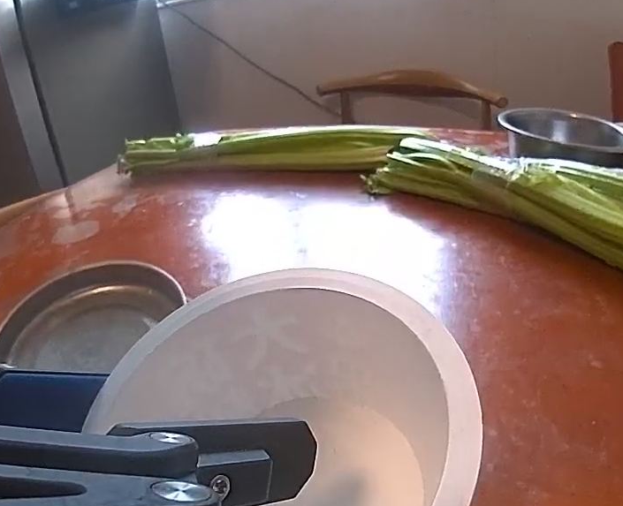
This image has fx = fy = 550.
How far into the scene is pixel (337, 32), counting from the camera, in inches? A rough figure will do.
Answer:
54 inches
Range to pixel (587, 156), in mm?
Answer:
512 millimeters
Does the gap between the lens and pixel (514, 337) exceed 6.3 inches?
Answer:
Yes
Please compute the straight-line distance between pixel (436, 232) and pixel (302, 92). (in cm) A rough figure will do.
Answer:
109 centimeters
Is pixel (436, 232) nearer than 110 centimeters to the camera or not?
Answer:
Yes
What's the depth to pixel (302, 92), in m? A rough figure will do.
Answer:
1.48 meters
